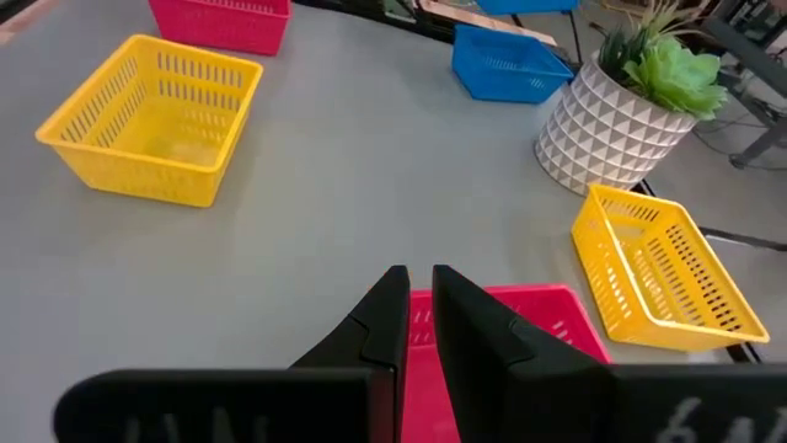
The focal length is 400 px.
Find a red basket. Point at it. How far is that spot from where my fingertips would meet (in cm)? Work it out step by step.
Where the fingertips would meet: at (429, 288), depth ~ 10.9 cm
Red basket: at (239, 25), depth ~ 44.1 cm
Forward = object depth - fingertip depth = 44.1 - 10.9 = 33.2 cm
Right of the fingertips ~ -17.7 cm
Down from the fingertips ~ -23.3 cm
Straight-line distance = sqrt(forward**2 + right**2 + down**2) = sqrt(33.2**2 + (-17.7)**2 + (-23.3)**2) = 44.3 cm
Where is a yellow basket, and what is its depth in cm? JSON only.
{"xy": [143, 131], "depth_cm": 35.0}
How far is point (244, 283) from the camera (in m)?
0.28
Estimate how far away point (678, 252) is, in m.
0.39
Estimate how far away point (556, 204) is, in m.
0.44
